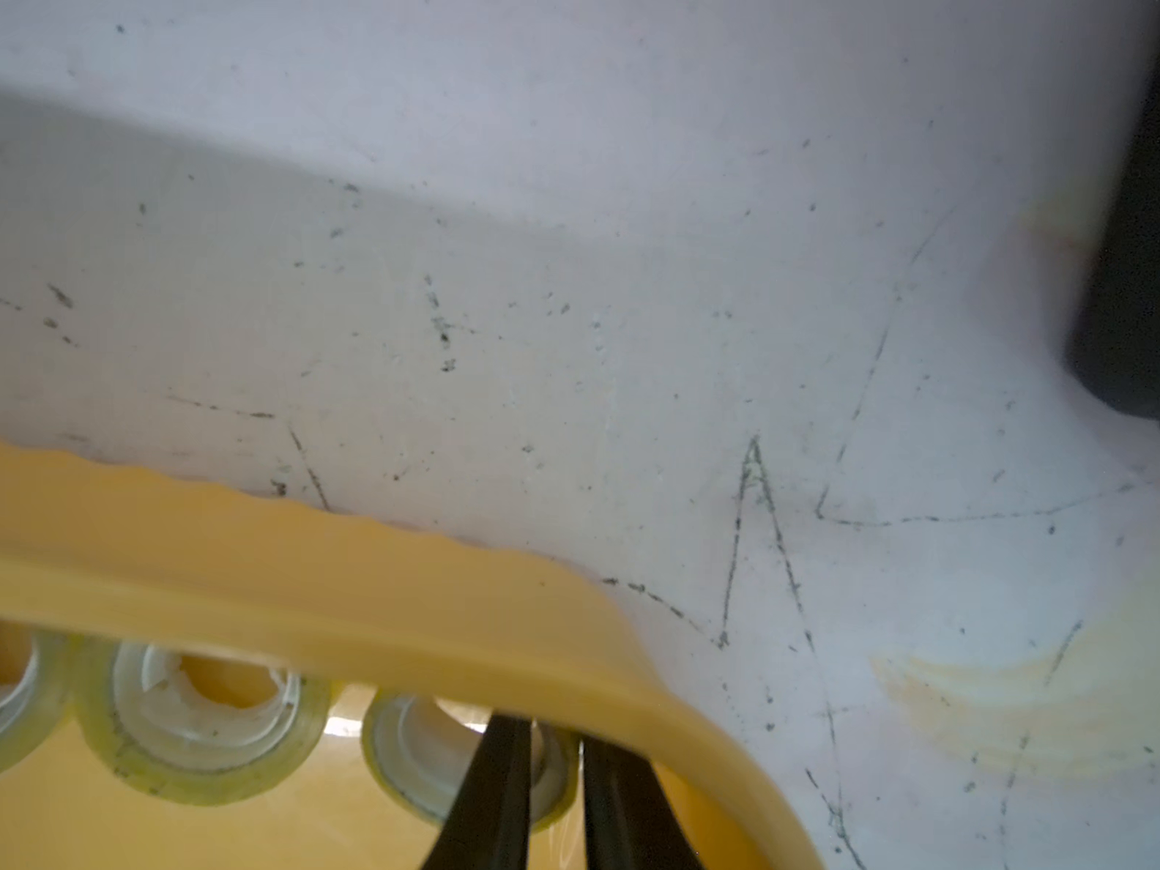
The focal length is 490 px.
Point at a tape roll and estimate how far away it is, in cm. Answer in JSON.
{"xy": [190, 748], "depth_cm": 10.1}
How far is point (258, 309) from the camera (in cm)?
10.8
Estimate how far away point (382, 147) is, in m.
0.107
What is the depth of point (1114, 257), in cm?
11.2
